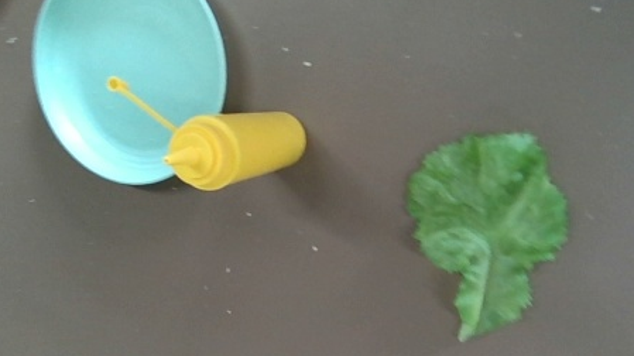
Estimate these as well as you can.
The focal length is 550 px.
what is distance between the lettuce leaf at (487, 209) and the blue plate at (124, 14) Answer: Approx. 14.2 inches.
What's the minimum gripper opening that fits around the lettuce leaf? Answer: Approx. 4.4 inches.
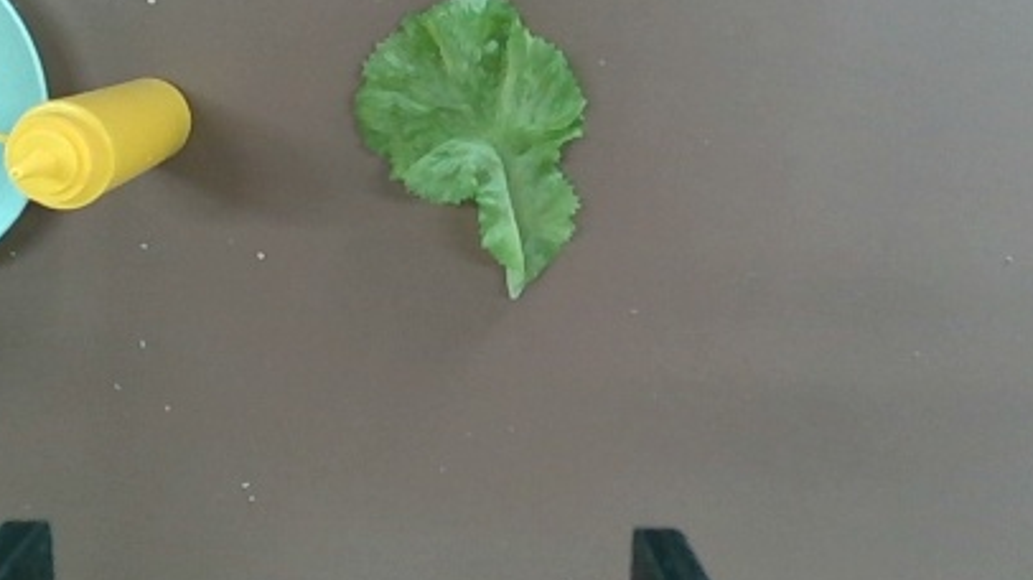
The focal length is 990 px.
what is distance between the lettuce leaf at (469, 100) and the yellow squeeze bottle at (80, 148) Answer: Approx. 8.5 inches.
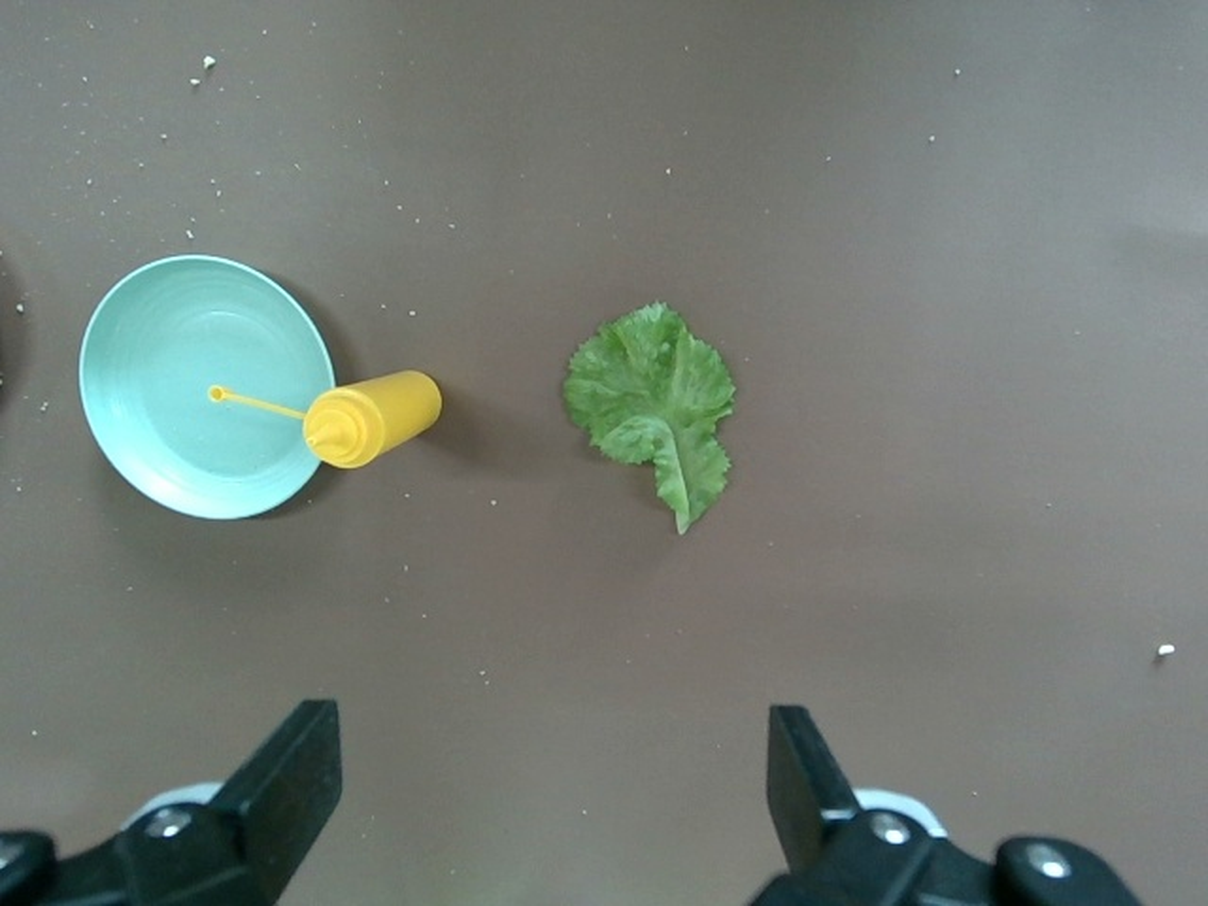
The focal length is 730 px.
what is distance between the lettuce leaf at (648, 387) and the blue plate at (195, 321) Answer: Approx. 13.8 inches.
